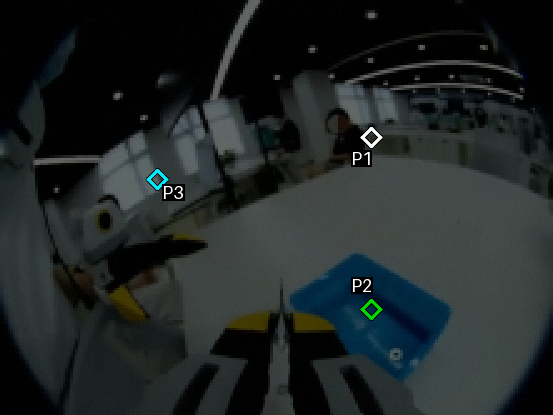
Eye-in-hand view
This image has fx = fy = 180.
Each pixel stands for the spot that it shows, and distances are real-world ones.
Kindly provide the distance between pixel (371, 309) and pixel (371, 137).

10.3 feet

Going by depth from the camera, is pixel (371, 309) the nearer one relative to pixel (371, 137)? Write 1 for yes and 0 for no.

1

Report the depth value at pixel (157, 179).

10.4 feet

